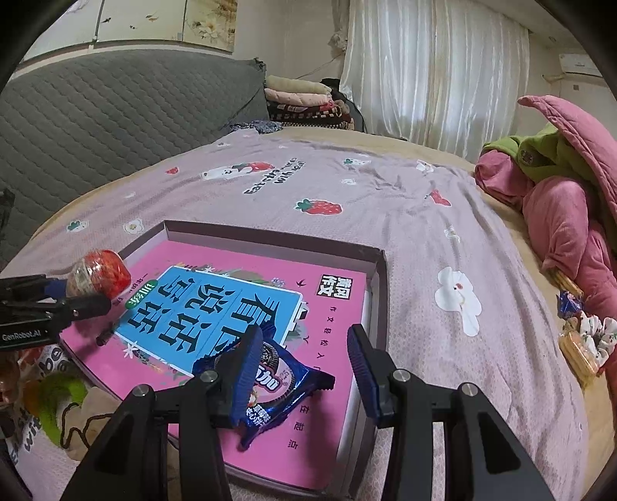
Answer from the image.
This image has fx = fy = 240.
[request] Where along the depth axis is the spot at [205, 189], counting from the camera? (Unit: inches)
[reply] Approximately 17 in
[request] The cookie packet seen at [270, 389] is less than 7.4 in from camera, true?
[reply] Yep
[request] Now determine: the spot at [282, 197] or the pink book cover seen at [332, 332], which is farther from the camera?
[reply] The spot at [282, 197]
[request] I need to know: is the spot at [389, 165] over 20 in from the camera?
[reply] Yep
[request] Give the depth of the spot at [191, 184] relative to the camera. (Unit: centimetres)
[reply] Approximately 46 cm
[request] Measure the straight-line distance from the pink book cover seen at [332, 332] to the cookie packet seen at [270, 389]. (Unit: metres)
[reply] Approximately 0.08 m
